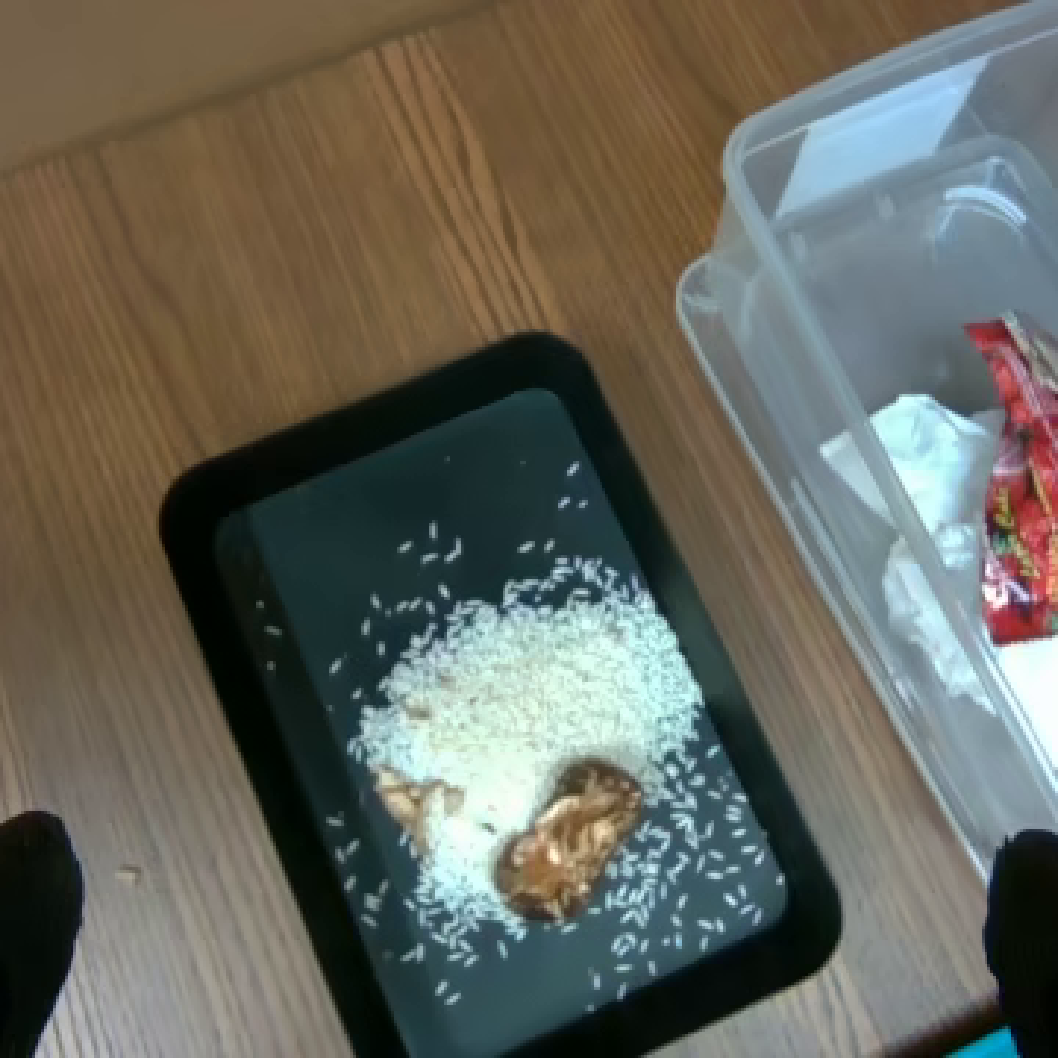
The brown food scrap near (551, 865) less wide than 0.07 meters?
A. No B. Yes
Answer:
B
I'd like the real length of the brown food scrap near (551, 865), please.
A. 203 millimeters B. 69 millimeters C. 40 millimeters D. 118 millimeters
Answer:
B
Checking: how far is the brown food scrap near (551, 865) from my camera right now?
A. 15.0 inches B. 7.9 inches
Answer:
A
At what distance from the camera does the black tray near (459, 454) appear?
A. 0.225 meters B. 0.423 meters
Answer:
B
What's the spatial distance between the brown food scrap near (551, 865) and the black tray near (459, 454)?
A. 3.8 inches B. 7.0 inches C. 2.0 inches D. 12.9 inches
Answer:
B
